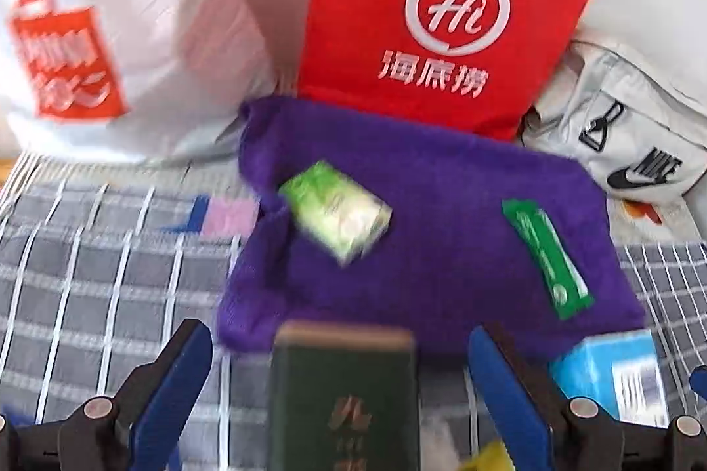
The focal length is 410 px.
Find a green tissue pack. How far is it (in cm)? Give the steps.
Pixel: (338, 209)
Opposite edges: (295, 176), (374, 243)
Span in pixels = sqrt((374 - 295)^2 + (243 - 176)^2) = 104 px
True span ≈ 7.9 cm
Depth = focal length * true span / span in pixels = 410 * 7.9 / 104 = 31.1 cm
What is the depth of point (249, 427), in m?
0.221
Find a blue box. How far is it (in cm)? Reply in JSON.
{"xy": [610, 380], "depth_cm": 22.3}
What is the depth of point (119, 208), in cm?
28.8
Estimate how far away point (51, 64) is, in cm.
19.7
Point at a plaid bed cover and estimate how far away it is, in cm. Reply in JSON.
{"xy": [84, 276], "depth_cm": 25.2}
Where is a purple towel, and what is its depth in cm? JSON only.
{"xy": [432, 224], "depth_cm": 33.9}
